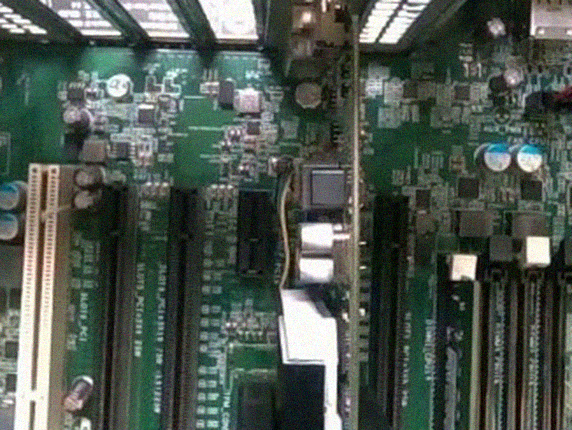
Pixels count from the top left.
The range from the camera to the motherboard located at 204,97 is 0.211 m.
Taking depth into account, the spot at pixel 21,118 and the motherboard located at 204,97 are 0.058 m apart.
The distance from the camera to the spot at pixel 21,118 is 0.210 m.
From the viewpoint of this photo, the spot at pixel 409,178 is 0.212 m away.
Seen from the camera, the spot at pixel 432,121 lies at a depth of 0.211 m.
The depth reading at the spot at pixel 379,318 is 0.211 m.
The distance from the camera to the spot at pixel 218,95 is 0.210 m.
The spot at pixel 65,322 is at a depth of 0.211 m.
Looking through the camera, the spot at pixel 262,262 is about 0.210 m away.
